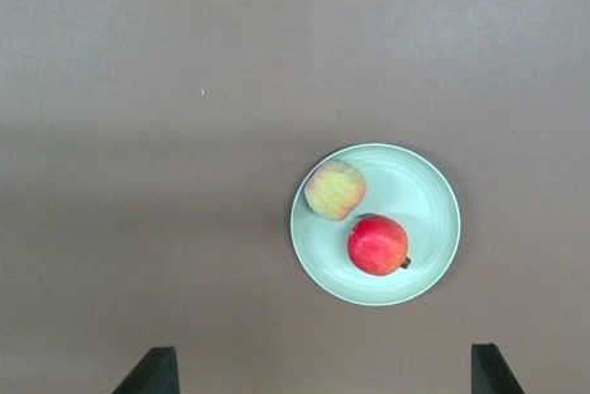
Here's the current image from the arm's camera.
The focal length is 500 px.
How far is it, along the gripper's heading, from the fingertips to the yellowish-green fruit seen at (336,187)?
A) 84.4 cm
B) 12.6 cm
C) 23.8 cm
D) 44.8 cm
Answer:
D
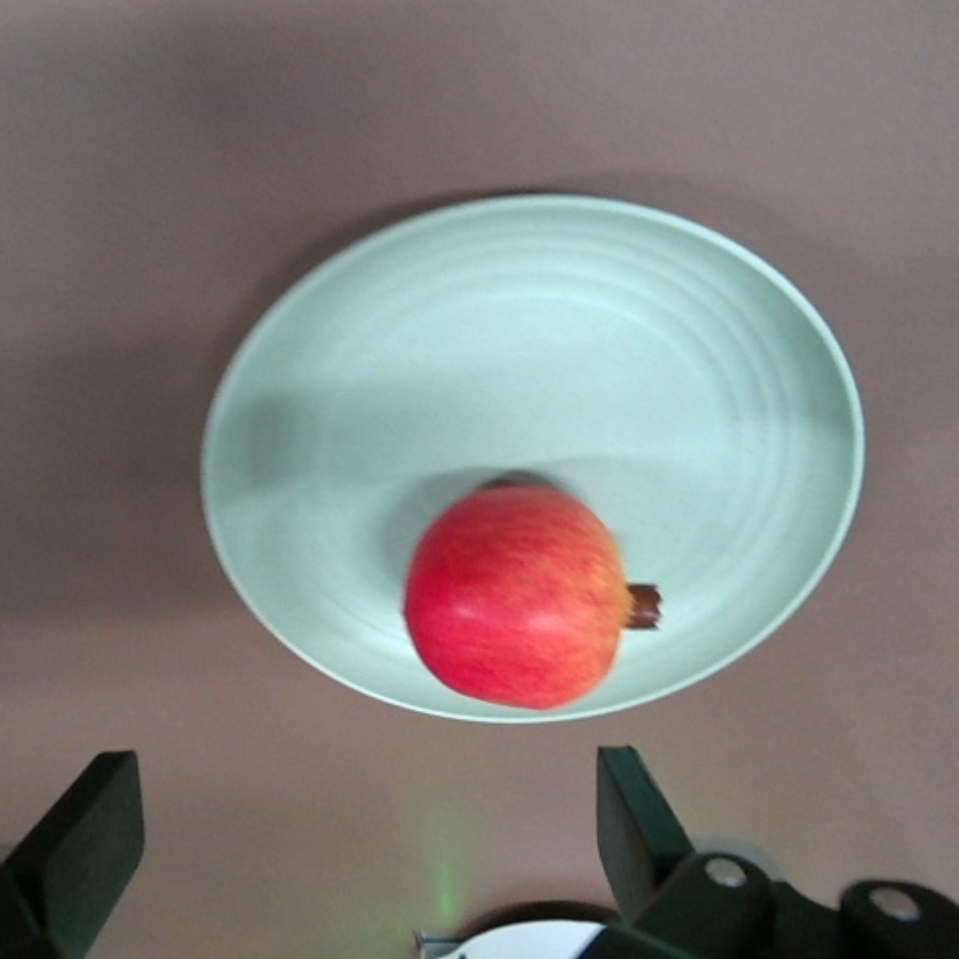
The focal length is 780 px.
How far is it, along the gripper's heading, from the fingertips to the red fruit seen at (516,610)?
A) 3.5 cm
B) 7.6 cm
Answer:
B
